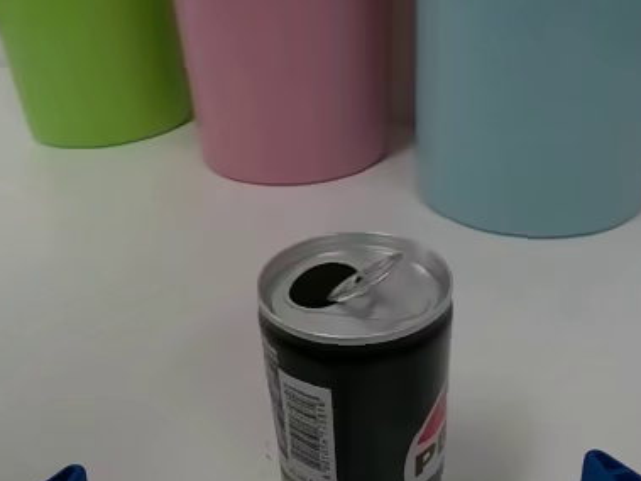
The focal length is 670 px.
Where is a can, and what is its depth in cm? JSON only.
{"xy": [356, 414], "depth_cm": 16.6}
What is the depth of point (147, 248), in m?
0.407
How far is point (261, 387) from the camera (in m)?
0.294
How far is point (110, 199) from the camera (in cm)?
46.8
